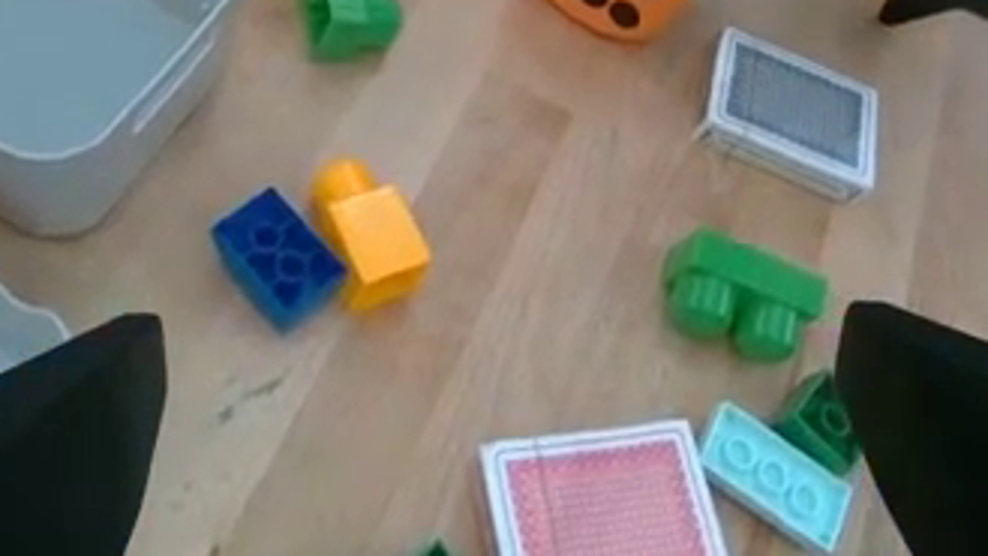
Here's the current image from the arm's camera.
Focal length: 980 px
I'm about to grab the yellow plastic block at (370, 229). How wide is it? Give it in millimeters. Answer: approximately 34 millimeters
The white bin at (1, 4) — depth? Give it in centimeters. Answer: approximately 42.9 centimeters
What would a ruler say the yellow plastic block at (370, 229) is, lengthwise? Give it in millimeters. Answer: approximately 59 millimeters
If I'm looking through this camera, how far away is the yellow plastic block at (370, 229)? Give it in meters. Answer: approximately 0.386 meters
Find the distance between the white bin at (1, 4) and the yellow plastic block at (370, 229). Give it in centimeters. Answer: approximately 19.6 centimeters
